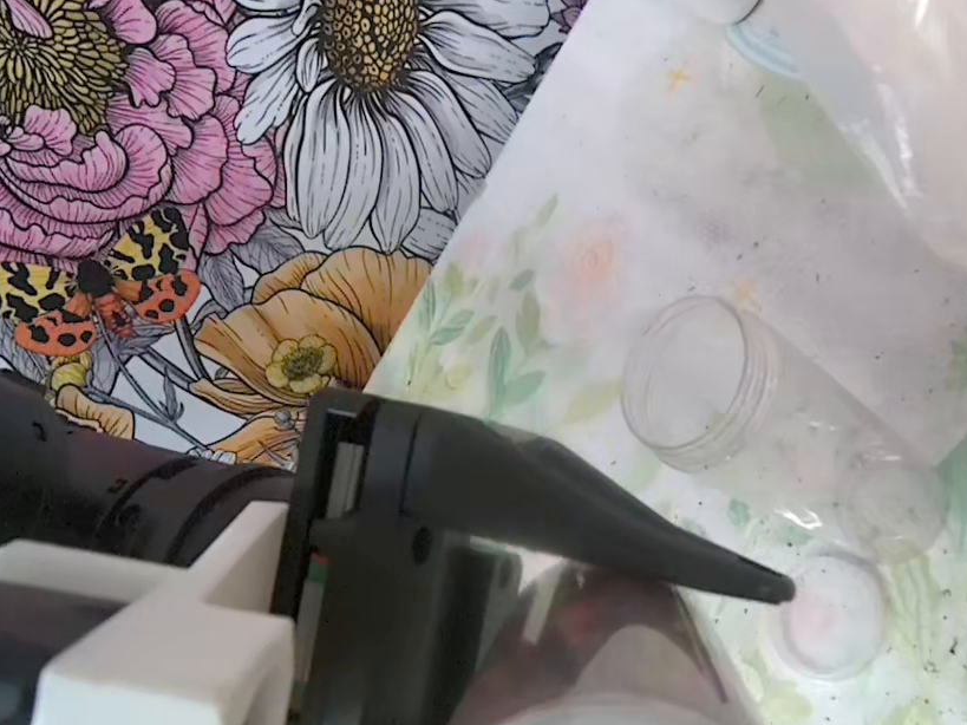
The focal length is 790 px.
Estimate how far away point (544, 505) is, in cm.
14.8
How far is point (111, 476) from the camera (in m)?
0.18
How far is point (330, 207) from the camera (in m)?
0.65
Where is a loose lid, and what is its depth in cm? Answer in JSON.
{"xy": [831, 608], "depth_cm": 38.9}
